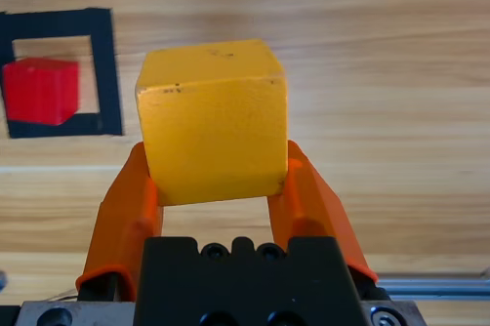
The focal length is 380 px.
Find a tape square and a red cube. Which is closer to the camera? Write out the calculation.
Tape square: at (104, 74), depth ~ 30.5 cm
Red cube: at (40, 89), depth ~ 26.5 cm
Compare the depths: 26.5 < 30.5
Closer to the camera: red cube
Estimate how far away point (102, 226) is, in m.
0.10
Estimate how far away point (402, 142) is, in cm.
30.9
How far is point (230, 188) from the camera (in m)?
0.12
